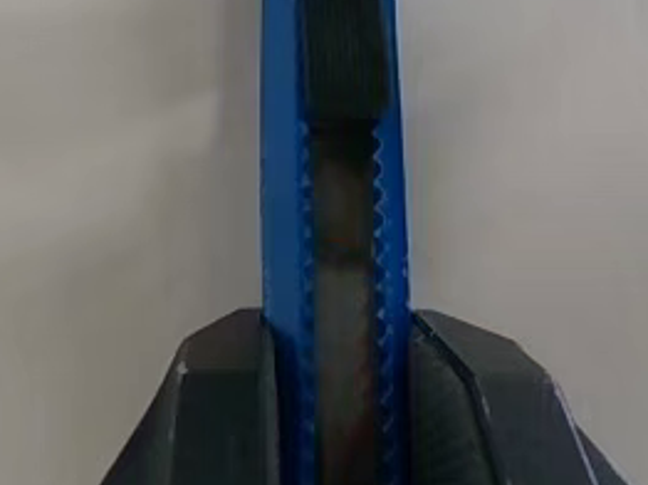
How far does the camera sit from the point at (122, 53) in cm?
Roughly 11.4cm.

How far off is the point at (392, 387) from whoever took this picture in cm?
Roughly 9.1cm.

How far off is the point at (520, 387) from whoever took this picture in cm?
Roughly 7.7cm.

does the camera sit more than 10cm from the point at (505, 374)
Write 1 for yes and 0 for no.
0

What's the camera's distance to the point at (612, 345) in cm?
Roughly 12.4cm.

Give me the depth of the point at (646, 253). In cm, please.
Roughly 12.9cm.

